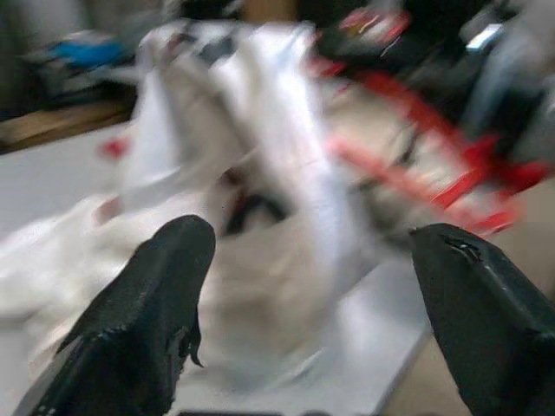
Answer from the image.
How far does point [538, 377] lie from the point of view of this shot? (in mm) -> The depth is 56 millimetres.
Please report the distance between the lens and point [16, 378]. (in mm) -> The depth is 238 millimetres.
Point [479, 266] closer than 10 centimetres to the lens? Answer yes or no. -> yes
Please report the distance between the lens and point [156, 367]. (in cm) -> Looks like 6 centimetres.
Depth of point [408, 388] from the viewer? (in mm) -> Somewhere near 231 millimetres.
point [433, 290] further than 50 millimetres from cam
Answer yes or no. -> yes
